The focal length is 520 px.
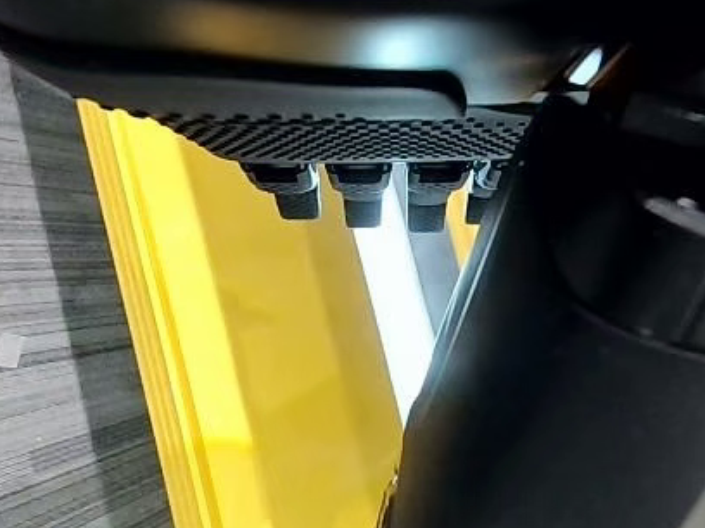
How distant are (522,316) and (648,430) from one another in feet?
0.074

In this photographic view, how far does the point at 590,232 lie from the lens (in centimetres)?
6.3

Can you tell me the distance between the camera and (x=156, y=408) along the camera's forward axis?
2.046ft

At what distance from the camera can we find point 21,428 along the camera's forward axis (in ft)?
2.125

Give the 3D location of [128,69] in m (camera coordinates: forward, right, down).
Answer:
(0.063, -0.025, -0.022)

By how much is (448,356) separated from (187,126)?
2.24 inches

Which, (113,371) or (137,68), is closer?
(137,68)

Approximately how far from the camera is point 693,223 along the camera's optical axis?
2.26 inches

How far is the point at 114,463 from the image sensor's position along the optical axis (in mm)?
726

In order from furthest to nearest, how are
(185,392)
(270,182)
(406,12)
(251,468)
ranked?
(251,468) > (185,392) > (270,182) > (406,12)

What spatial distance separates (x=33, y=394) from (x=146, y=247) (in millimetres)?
231

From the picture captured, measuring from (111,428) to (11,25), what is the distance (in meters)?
0.769

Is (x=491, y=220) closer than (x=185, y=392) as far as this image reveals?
Yes

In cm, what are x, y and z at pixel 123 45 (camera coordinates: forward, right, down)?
(6.1, -2.5, -2.4)

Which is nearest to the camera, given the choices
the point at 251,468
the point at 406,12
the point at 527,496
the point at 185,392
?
the point at 406,12

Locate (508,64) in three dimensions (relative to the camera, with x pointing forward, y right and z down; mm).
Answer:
(59, 18, -23)

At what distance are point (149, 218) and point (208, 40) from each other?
616 millimetres

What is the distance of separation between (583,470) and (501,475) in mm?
12

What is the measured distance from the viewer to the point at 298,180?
0.515ft

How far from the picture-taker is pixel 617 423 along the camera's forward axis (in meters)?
0.068

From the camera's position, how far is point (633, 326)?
63 millimetres

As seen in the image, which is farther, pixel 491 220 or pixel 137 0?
pixel 491 220

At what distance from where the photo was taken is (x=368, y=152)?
10.3cm
